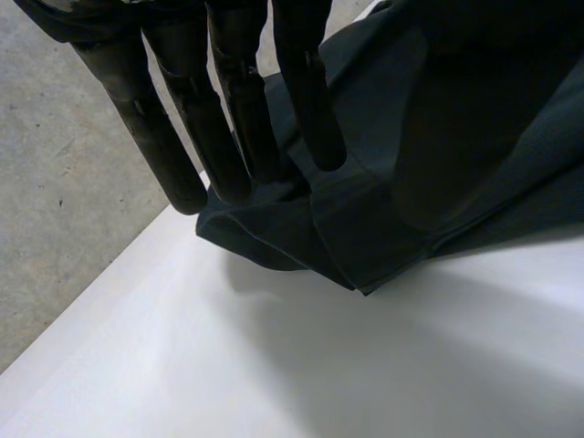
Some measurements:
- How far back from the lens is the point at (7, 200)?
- ~43.1cm
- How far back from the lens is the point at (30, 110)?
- ~43.3cm
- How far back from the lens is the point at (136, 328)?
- ~28.6cm
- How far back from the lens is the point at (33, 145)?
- ~43.8cm
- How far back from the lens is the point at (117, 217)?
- ~49.8cm
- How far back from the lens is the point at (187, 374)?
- ~20.4cm
